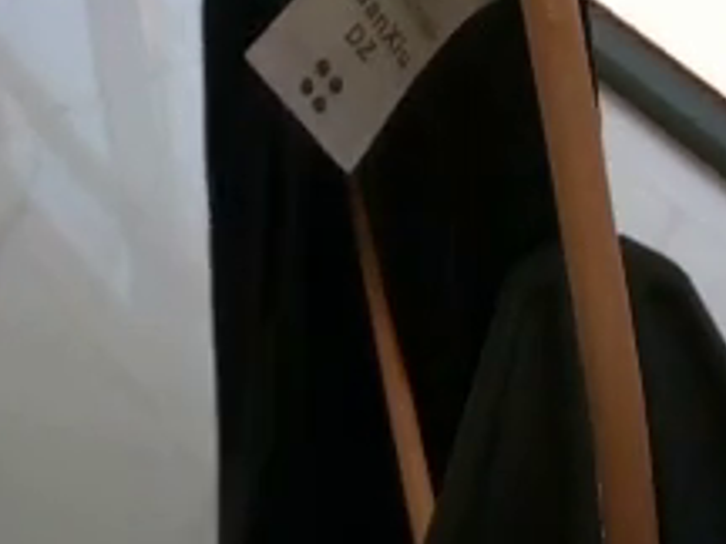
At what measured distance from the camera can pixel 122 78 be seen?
1369 mm

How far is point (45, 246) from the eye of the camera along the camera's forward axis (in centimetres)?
121.1

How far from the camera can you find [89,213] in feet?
4.061

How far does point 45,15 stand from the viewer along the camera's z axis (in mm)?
1435

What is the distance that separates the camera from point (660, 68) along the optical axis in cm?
134.9

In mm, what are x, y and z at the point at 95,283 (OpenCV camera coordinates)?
(-275, 12, 1182)

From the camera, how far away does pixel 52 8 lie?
4.736 ft

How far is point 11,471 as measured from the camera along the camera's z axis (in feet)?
3.461

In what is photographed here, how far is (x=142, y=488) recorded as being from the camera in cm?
104.7

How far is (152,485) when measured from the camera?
104.9 centimetres

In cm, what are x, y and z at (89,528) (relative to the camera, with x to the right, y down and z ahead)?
(-24.5, 23.4, 102.2)

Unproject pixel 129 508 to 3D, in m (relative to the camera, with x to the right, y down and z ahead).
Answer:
(-0.212, 0.219, 1.036)
